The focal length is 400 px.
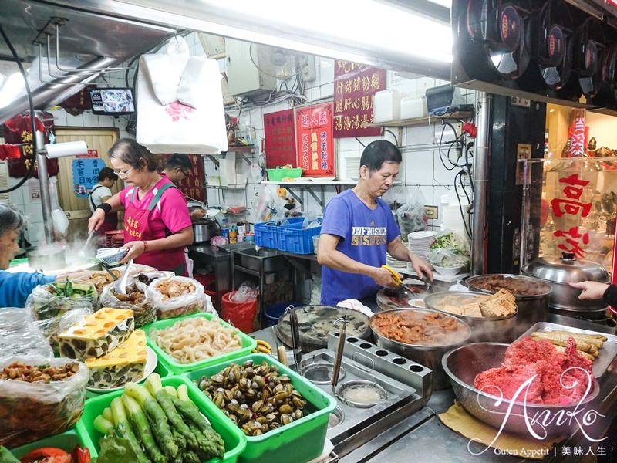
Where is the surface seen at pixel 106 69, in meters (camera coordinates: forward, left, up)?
(1.64, 0.83, 0.67)

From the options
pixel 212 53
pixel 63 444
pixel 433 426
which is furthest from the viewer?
pixel 212 53

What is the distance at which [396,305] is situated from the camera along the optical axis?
215cm

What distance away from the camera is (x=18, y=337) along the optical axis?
1292 millimetres

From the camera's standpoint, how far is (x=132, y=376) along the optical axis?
1.26 m

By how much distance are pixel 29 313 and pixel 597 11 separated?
303 cm

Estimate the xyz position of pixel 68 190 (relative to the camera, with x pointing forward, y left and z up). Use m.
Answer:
(7.83, 4.75, 0.82)

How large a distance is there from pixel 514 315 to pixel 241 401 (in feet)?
4.11

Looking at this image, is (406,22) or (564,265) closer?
(406,22)

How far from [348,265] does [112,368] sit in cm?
159

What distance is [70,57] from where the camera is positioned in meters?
1.61

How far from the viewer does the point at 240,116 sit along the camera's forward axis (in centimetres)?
660

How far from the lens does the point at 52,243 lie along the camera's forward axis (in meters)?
2.53

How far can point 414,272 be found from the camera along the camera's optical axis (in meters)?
3.52

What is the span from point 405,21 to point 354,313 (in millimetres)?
1362

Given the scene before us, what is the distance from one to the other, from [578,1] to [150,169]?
2.93 meters

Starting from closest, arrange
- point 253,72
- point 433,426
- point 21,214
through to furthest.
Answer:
1. point 433,426
2. point 21,214
3. point 253,72

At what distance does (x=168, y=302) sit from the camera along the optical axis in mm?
1819

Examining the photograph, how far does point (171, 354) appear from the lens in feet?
4.82

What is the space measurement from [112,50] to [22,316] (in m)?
1.06

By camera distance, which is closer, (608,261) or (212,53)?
(608,261)

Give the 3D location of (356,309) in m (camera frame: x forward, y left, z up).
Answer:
(2.16, -0.26, -0.42)
